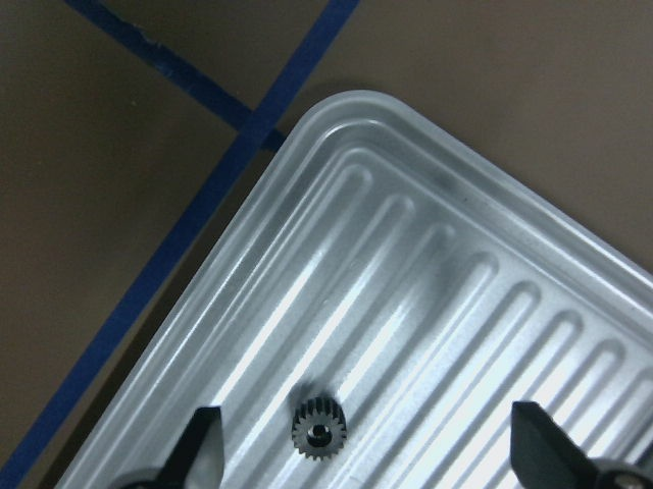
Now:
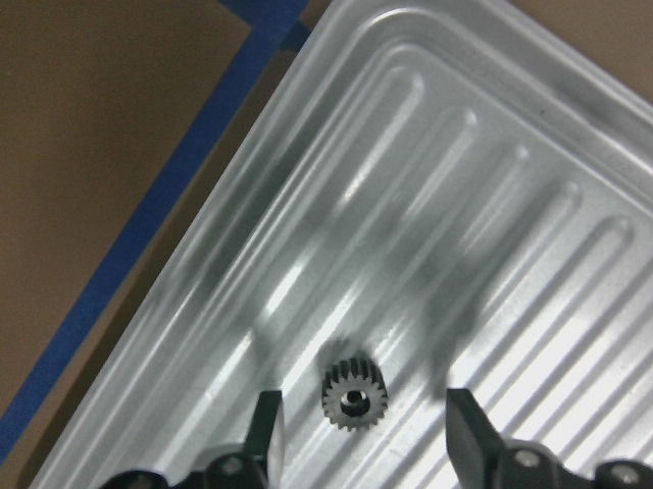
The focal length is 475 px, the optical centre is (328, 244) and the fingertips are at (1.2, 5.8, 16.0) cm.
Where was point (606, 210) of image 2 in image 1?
[518, 276]
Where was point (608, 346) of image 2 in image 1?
[527, 386]
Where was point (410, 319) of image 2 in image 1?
[366, 364]
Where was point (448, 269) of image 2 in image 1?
[395, 323]
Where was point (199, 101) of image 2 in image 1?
[194, 188]
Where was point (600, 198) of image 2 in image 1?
[513, 266]
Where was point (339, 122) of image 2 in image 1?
[306, 206]
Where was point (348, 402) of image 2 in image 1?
[314, 435]
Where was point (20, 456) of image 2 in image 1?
out of view
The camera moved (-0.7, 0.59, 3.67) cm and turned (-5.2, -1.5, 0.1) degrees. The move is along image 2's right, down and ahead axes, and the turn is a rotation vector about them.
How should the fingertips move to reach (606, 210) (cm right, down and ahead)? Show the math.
Match in image 1: (518, 276)
Lens distortion: small
Without the rotation = (518, 276) rotated by (5.2, 1.5, -0.1) degrees = (532, 233)
Shift in x = 532 − 606 = -74 px
Pixels from centre = 532 − 328 = 204 px
Depth = (focal length × move right − pixels from centre × move ahead) ÷ shift = (475 × (-0.7) − 204 × 3.67) ÷ (-74) = (-332.5 − 748.68) ÷ (-74) = -1081.18 ÷ (-74) = 14.6 cm
Right of the camera = (x − centre x) × depth ÷ focal length = (606 − 328) × 14.6 ÷ 475 = 8.5 cm
Down from the camera = (y − centre y) × depth ÷ focal length = (210 − 244) × 14.6 ÷ 475 = -1.0 cm
From the fingertips = (right, down, depth) − fingertips = (8.5, -1.0, 14.6) − (1.2, 5.8, 16.0) = (7.3, -6.8, -1.4) cm
Would closing now pinch that exact spot? no
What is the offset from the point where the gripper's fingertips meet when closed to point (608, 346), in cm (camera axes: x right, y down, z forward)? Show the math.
Match in image 1: (527, 386)
Lens distortion: small
Without the rotation = (527, 386) rotated by (5.2, 1.5, -0.1) degrees = (537, 341)
Shift in x = 537 − 608 = -71 px
Pixels from centre = 537 − 328 = 209 px
Depth = (focal length × move right − pixels from centre × move ahead) ÷ shift = (475 × (-0.7) − 209 × 3.67) ÷ (-71) = (-332.5 − 767.03) ÷ (-71) = -1099.53 ÷ (-71) = 15.5 cm
Right of the camera = (x − centre x) × depth ÷ focal length = (608 − 328) × 15.5 ÷ 475 = 9.1 cm
Down from the camera = (y − centre y) × depth ÷ focal length = (346 − 244) × 15.5 ÷ 475 = 3.3 cm
From the fingertips = (right, down, depth) − fingertips = (9.1, 3.3, 15.5) − (1.2, 5.8, 16.0) = (7.9, -2.5, -0.5) cm
Would closing now pinch that exact spot? no
